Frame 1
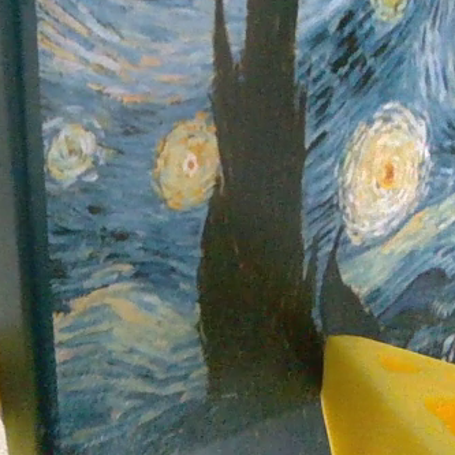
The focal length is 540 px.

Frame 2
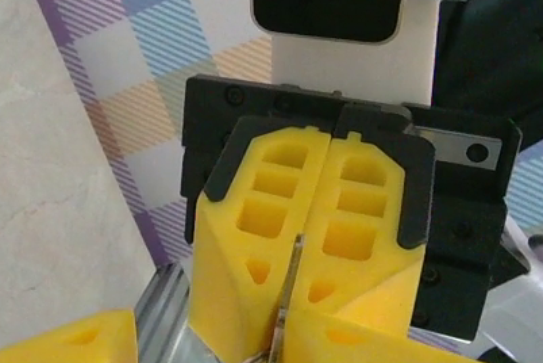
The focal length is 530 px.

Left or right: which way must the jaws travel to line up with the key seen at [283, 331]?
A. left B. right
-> B. right
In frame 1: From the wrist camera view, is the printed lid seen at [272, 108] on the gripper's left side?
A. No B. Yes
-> A. No
